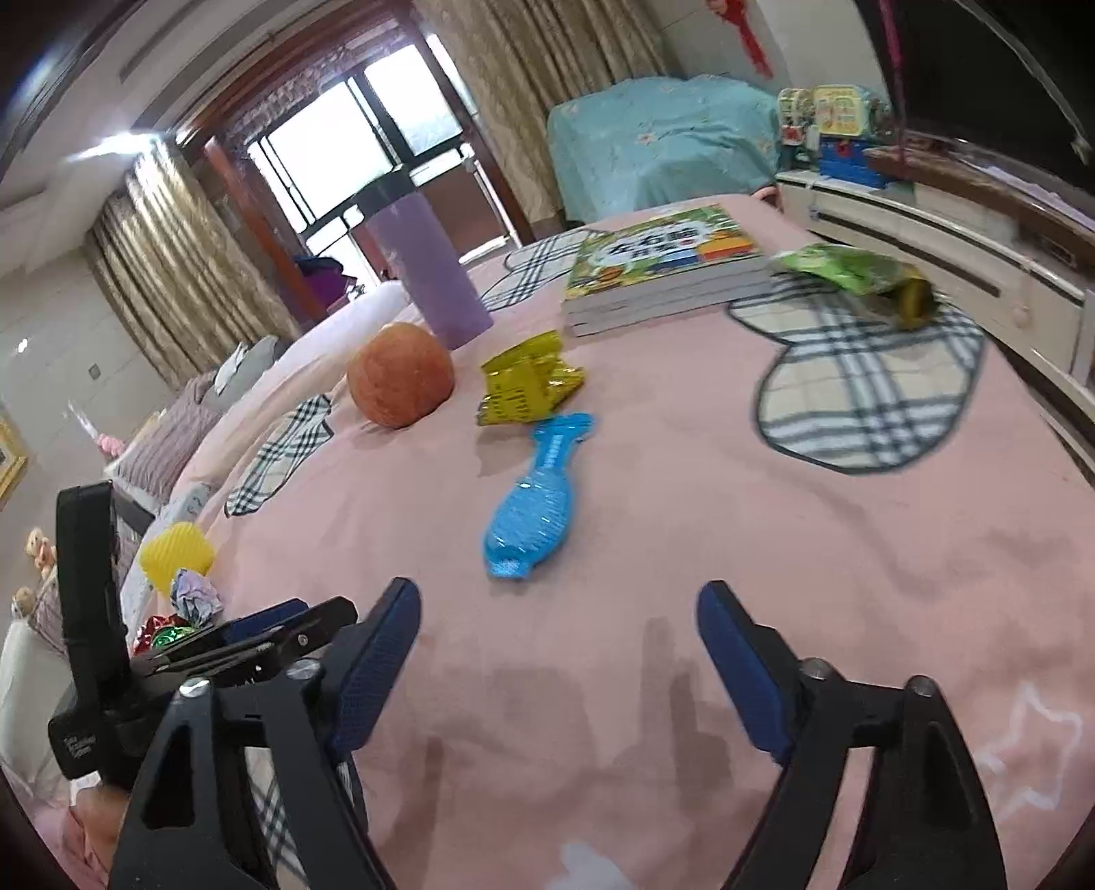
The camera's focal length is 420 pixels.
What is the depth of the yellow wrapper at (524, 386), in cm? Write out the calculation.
True size ≈ 4.5 cm
Opposite edges: (506, 351), (542, 419)
Size in pixels = √((542 - 506)² + (419 - 351)²) = 77 px
Distance = focal length × true size / size in pixels = 420 × 4.5 / 77 = 24.5 cm
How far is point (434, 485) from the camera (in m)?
0.263
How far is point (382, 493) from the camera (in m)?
0.280
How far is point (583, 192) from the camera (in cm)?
165.5
